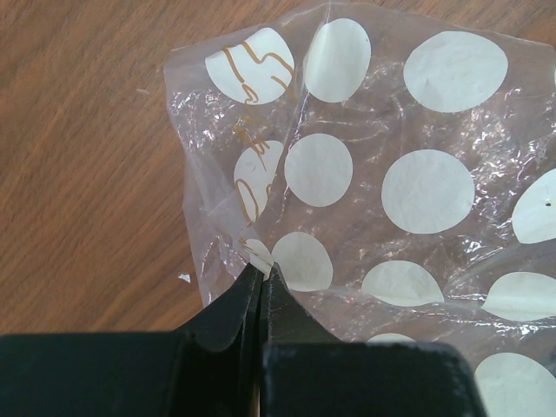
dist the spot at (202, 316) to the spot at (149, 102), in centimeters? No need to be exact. Somewhere around 12 cm.
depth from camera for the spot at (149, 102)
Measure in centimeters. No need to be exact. 16 cm from the camera.
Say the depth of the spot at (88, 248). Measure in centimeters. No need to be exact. Its depth is about 20 cm.
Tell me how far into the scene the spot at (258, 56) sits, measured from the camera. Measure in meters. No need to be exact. The depth is 0.15 m.
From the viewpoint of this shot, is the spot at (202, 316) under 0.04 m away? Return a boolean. False
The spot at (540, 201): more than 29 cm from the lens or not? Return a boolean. False
